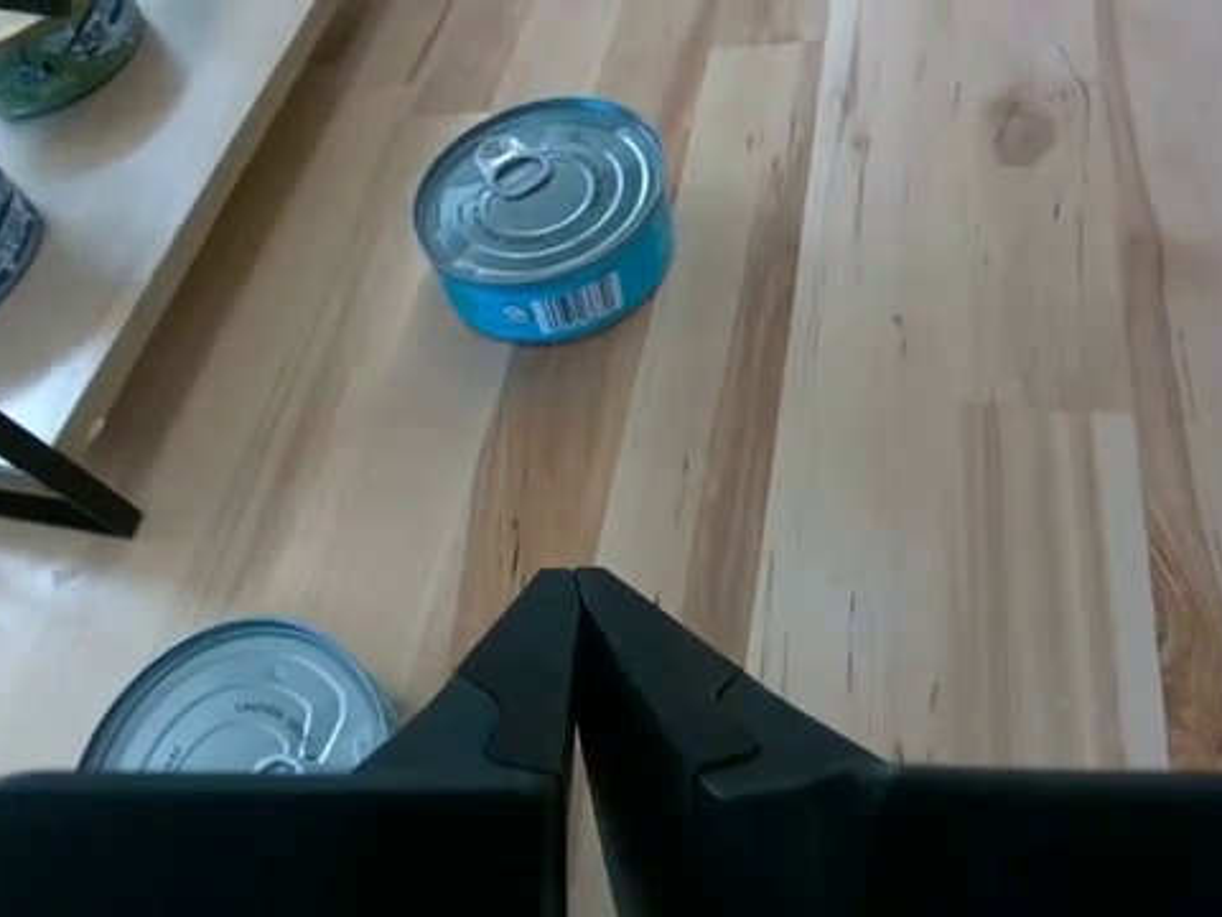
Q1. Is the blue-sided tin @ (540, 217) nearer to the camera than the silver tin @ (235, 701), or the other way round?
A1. silver tin

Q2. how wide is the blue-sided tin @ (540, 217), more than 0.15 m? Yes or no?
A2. No

